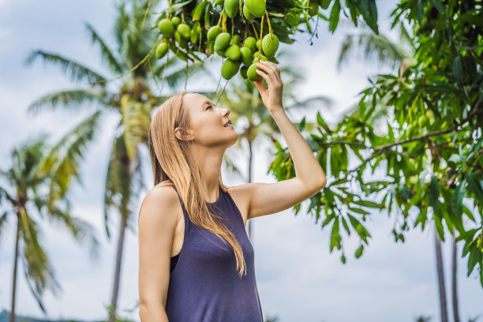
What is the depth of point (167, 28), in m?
1.74
